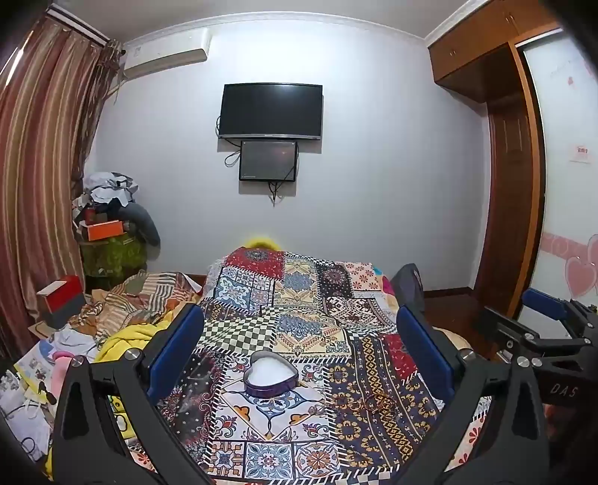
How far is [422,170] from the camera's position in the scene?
5.421 feet

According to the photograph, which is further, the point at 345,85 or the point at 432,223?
the point at 432,223

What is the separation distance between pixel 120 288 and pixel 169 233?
77.6cm

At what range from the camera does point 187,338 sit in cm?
9.0

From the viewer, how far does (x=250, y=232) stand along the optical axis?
66.72 inches

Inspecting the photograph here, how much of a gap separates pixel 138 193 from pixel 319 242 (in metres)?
1.566

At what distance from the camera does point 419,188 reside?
1.686 metres

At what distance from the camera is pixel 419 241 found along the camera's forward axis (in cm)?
179.0

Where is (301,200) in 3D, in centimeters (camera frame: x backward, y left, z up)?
(-166.1, -0.9, 28.9)

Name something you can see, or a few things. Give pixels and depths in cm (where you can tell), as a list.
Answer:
- patchwork bedspread [283,299]: 81.5 cm
- curtain [40,168]
- red box [61,300]
- purple heart-shaped box [271,375]: 36.9 cm
- wooden wardrobe [512,179]

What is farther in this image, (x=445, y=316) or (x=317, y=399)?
(x=445, y=316)

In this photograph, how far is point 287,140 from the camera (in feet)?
4.916

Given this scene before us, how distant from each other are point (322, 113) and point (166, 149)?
1.224 m

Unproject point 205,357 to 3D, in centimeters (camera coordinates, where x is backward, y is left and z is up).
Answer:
(-39.8, 19.4, -24.0)

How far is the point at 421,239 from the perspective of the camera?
1.787m

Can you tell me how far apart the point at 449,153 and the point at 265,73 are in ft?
5.552

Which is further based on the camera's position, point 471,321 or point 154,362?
point 471,321

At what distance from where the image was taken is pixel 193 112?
1444 millimetres
